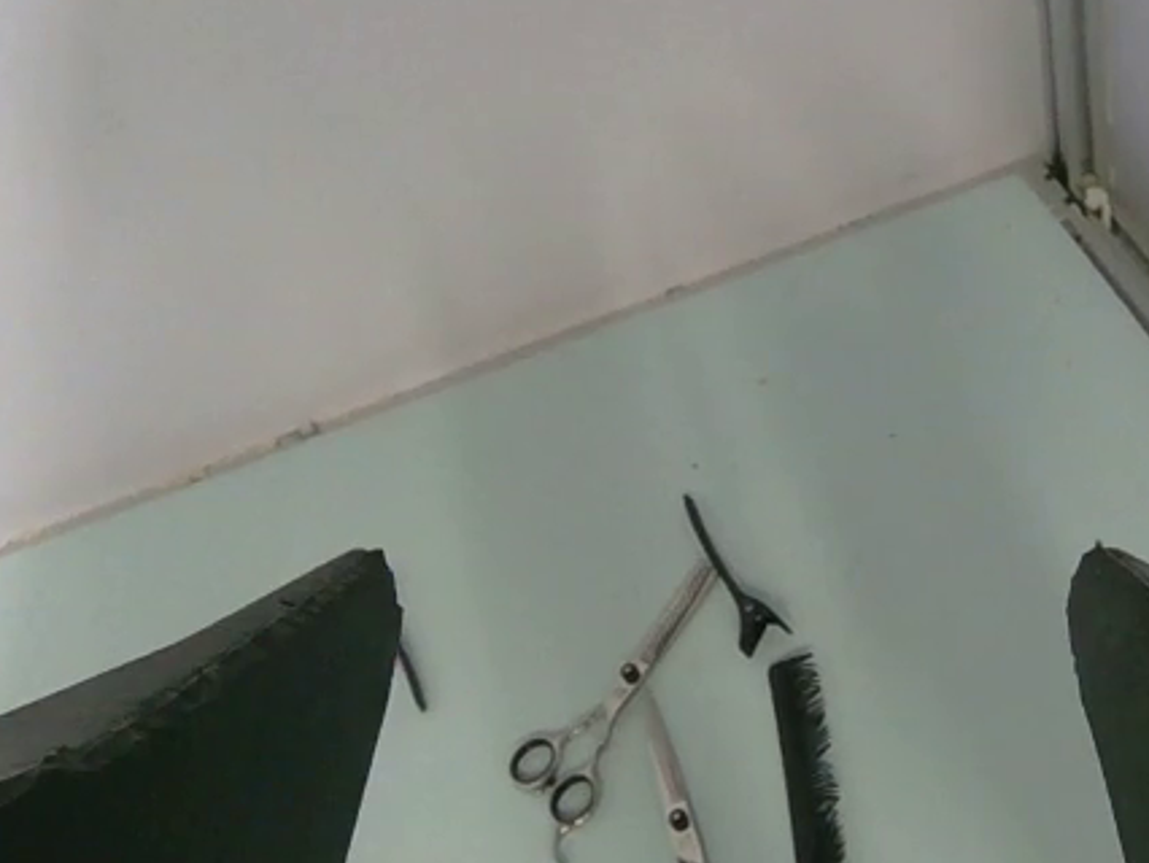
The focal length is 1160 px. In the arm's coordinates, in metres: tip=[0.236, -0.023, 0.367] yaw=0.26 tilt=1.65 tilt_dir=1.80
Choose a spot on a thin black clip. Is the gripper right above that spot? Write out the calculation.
Thin black clip: at (753, 610)
Where the gripper would land: below the picture
Error right in the picture ~ -0.086 m
Error up in the picture ~ 0.249 m
Picture right, in the arm's axes = (cos(yaw), sin(yaw)) = (cos(0.26), sin(0.26)) = (0.966, 0.257)
Picture up, in the arm's axes = (-sin(yaw), cos(yaw)) = (-0.257, 0.966)
Move = error right * picture right + error up * picture up = -0.086 * (0.966, 0.257) + 0.249 * (-0.257, 0.966) = (-0.147, 0.218) m
Goal = tip + move = (0.236, -0.023) + (-0.147, 0.218) = (0.089, 0.195) m
Length of the move = sqrt((-0.147)**2 + 0.218**2) = 0.263 m
Lined up (within 0.02 m)? 0.263 >= 0.02, so no
